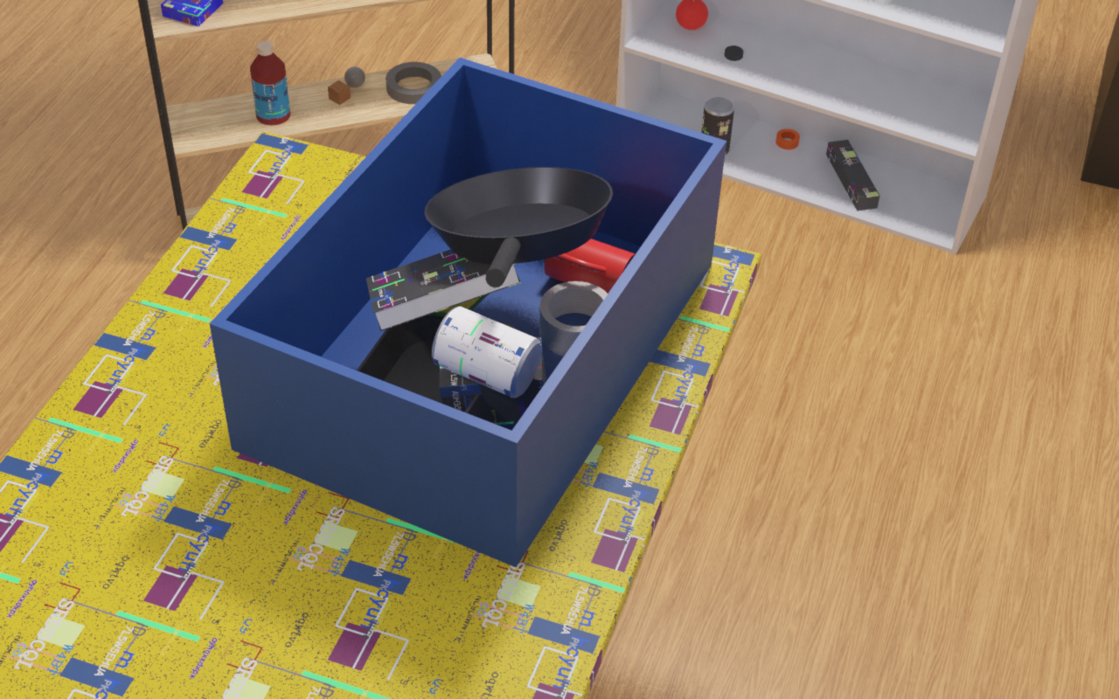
Looking through the camera, the pan at <518, 214> is about two hundred sixteen centimetres away.
Comparing the spot at <881, 328> with the book at <429, 287>, the nearer to the camera is the book at <429, 287>.
In this image, the depth of the spot at <435, 73> is roughly three hundred thirty-four centimetres.
The range from the camera to the spot at <291, 460> is two hundred one centimetres.
Relative to the camera, the can at <486, 351> sits at a depth of one hundred eighty-eight centimetres.
The distance of the can at <486, 351> from the spot at <291, 460> is about thirty-one centimetres.
Going straight from the pan at <518, 214> to the book at <429, 287> covers twenty centimetres.
The distance of the spot at <840, 101> from the spot at <435, 73> is about eighty-three centimetres.
